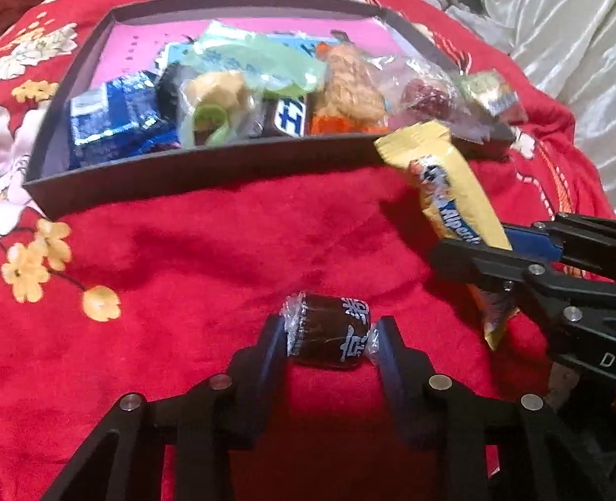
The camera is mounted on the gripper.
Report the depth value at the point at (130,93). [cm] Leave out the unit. 13.0
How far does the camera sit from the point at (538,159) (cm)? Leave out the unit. 21.9
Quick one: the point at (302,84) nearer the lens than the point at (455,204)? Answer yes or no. No
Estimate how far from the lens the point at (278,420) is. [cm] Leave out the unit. 10.3
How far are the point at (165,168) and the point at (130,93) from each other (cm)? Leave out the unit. 6.5
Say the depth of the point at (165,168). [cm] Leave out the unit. 11.4
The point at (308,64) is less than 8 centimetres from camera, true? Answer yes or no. No
